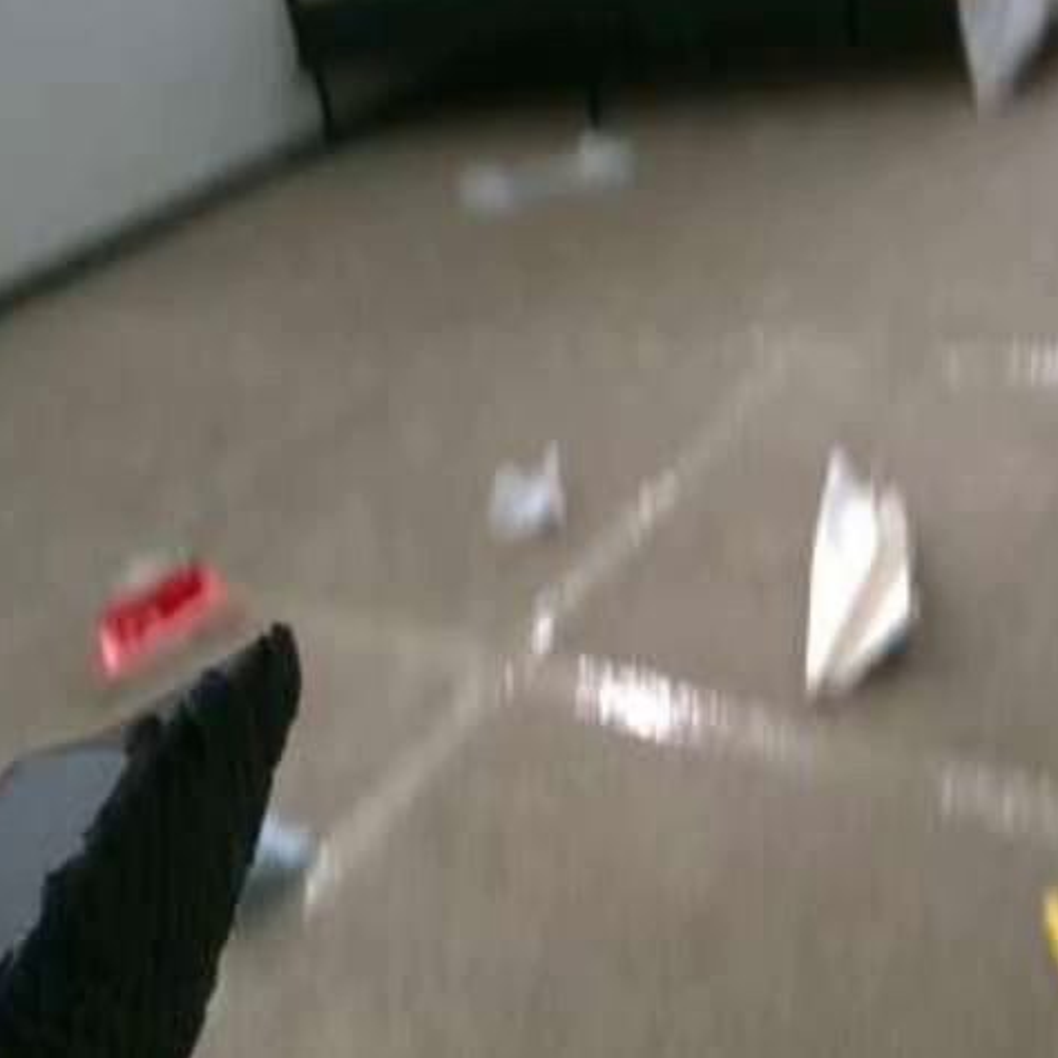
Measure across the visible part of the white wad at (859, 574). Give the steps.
Actual size ≈ 9.0 cm
Endpoints: (810, 572), (911, 578)
Apparent size = sqrt((911 - 810)^2 + (578 - 572)^2) = 101 px
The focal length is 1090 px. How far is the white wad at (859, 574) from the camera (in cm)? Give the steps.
Distance from the camera = focal length * actual size / apparent size = 1090 * 9.0 / 101 = 97.1 cm
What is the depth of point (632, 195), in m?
2.136
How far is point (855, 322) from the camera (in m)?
1.458
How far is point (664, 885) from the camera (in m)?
0.794
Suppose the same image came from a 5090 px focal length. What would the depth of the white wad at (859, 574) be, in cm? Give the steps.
Distance from the camera = focal length * actual size / apparent size = 5090 * 9.0 / 101 = 453.6 cm
